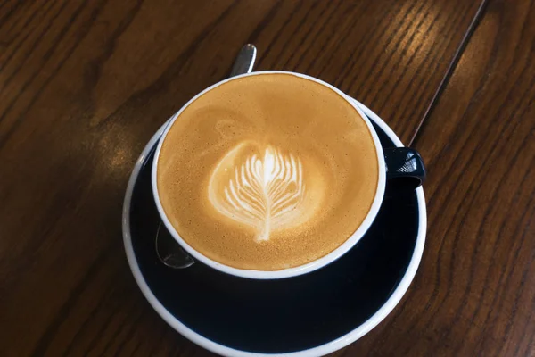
How far is the metal spoon @ x=162, y=235 located from the coffee cup @ x=272, y=176? Use a full sentence.
The distance separating the metal spoon @ x=162, y=235 and the coffee cup @ x=272, y=176 is roughly 59 mm.

Between the spoon handle @ x=244, y=61 and the white cup rim @ x=284, y=270, which is at greater depth? Use a full sentence.
As for the spoon handle @ x=244, y=61 and the white cup rim @ x=284, y=270, the farther away is the spoon handle.

How far away does the coffee cup @ x=272, y=176 sit from the point where this was shot? Use a full sentence.
The depth at the coffee cup @ x=272, y=176 is 317 mm.

In three-dimensional space, how far apart are the white cup rim @ x=284, y=270 and the surface at x=243, y=131? Use a full sentence.
In the real scene, the white cup rim @ x=284, y=270 and the surface at x=243, y=131 are separated by 66 mm, point to point.

distance camera the metal spoon @ x=162, y=235
Use a full sentence.
From the lens, the metal spoon @ x=162, y=235 is about 332 mm away.

What distance separates the cup handle @ x=404, y=168 from the camera? Use a full sentence.
From the viewpoint of this photo, the cup handle @ x=404, y=168 is 310 mm away.

